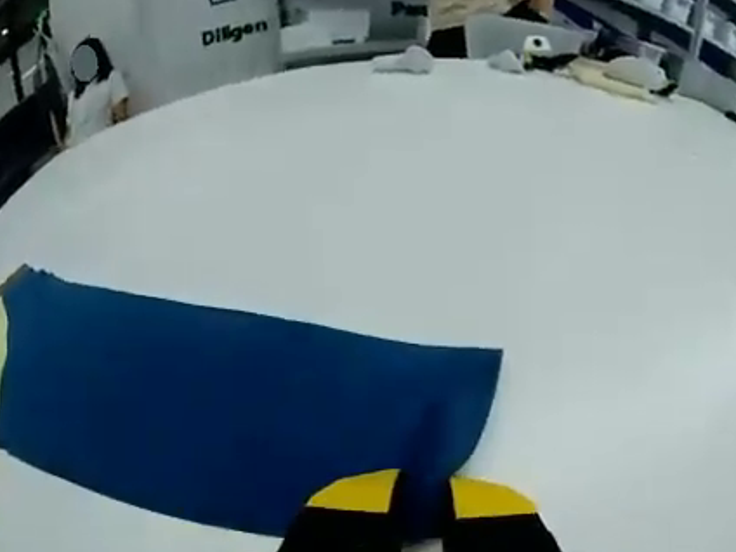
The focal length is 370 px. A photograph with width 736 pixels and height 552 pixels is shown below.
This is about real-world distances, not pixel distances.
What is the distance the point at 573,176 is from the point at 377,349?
24.9cm

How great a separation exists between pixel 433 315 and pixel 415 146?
8.66 inches

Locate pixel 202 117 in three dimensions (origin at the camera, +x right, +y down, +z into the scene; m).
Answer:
(-0.309, -0.291, 0.578)

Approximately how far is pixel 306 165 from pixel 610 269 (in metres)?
0.264

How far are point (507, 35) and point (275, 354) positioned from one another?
1052mm

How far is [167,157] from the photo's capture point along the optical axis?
1.394 feet

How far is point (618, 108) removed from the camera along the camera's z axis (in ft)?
1.705

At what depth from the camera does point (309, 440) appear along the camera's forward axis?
0.128m

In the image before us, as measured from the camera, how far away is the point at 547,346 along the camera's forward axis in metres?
0.153

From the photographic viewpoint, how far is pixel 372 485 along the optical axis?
0.090 metres

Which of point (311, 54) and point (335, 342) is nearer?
point (335, 342)

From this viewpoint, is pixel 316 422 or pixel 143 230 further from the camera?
pixel 143 230

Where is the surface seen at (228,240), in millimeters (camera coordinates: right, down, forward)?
(-98, -26, 244)

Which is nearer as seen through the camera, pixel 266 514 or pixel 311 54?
pixel 266 514

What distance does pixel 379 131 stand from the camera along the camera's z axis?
1.256 feet

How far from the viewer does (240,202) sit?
28.6cm

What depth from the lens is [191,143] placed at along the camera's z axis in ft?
1.480
